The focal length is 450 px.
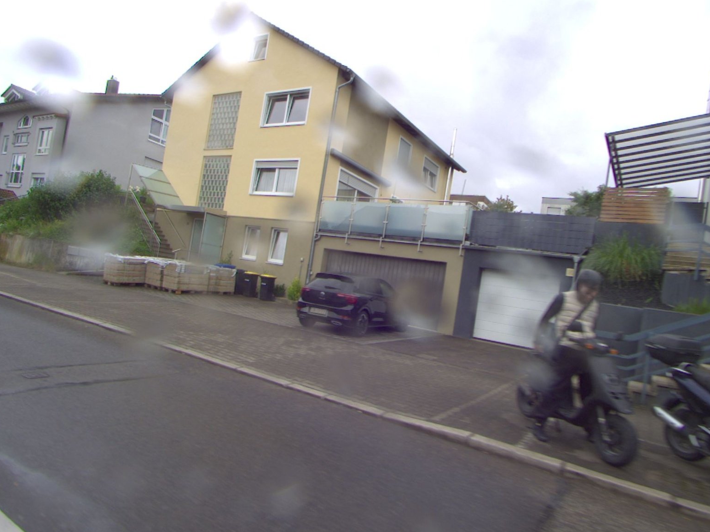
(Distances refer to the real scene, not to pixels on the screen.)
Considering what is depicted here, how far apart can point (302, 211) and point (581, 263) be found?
10076 mm

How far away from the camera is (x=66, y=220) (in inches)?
777

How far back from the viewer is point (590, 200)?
61.5ft

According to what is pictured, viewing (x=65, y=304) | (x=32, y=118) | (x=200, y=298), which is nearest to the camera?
(x=65, y=304)

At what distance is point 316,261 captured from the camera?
1712cm

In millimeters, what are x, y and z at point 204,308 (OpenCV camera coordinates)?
(-4188, 1151, 12908)

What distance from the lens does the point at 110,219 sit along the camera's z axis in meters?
20.8

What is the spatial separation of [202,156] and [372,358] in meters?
16.2

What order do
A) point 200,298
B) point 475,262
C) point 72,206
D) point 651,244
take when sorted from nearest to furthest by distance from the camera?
point 651,244, point 475,262, point 200,298, point 72,206

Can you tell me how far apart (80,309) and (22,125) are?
101ft

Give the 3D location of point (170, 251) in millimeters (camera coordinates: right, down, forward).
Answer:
(-8620, -638, 21792)

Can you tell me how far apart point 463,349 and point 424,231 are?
15.4 ft

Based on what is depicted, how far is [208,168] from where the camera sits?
21224 millimetres

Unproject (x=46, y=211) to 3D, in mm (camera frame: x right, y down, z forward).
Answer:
(-13532, -2289, 20671)

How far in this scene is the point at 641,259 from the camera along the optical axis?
34.1ft

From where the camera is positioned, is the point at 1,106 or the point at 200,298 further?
the point at 1,106

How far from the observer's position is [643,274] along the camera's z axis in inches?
398

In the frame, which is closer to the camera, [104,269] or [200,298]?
[200,298]

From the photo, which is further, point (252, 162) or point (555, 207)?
point (555, 207)

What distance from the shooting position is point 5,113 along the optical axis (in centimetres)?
3468

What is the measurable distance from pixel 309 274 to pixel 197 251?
6.87m

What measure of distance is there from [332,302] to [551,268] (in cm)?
636

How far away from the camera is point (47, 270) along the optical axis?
17.9 m
